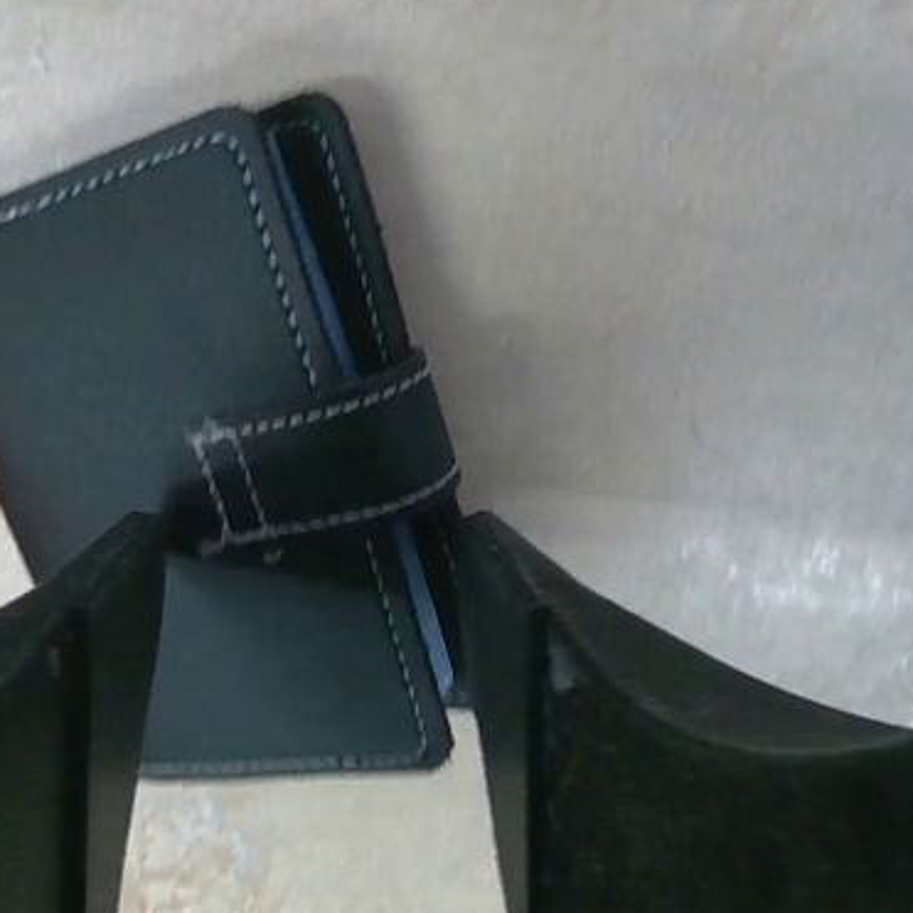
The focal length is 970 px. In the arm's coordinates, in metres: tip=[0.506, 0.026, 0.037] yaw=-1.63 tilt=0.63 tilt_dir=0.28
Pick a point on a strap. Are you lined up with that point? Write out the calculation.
Strap: pixel (326, 466)
Going straight down, the gripper lands at: (309, 531)
Error right in the image ≈ 0.003 m
Error up in the image ≈ 0.011 m
Image right, in the arm's axes = (cos(yaw), sin(yaw)) = (cos(-1.63), sin(-1.63)) = (-0.059, -0.998)
Image up, in the arm's axes = (-sin(yaw), cos(yaw)) = (0.998, -0.059)
Move = error right × image right + error up × image up = 0.003 × (-0.059, -0.998) + 0.011 × (0.998, -0.059) = (0.011, -0.004) m
Goal = tip + move = (0.506, 0.026) + (0.011, -0.004) = (0.517, 0.022) m
Length of the move = √(0.011² + (-0.004)²) = 0.012 m
Lined up (within 0.02 m)? 0.012 < 0.02, so yes
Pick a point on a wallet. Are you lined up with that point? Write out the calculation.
Wallet: pixel (131, 343)
Going straight down, the gripper lands at: (309, 531)
Error right in the image ≈ -0.029 m
Error up in the image ≈ 0.027 m
Image right, in the arm's axes = (cos(yaw), sin(yaw)) = (cos(-1.63), sin(-1.63)) = (-0.059, -0.998)
Image up, in the arm's axes = (-sin(yaw), cos(yaw)) = (0.998, -0.059)
Move = error right × image right + error up × image up = -0.029 × (-0.059, -0.998) + 0.027 × (0.998, -0.059) = (0.029, 0.027) m
Goal = tip + move = (0.506, 0.026) + (0.029, 0.027) = (0.535, 0.053) m
Length of the move = √(0.029² + 0.027²) = 0.040 m
Lined up (within 0.02 m)? 0.040 ≥ 0.02, so no
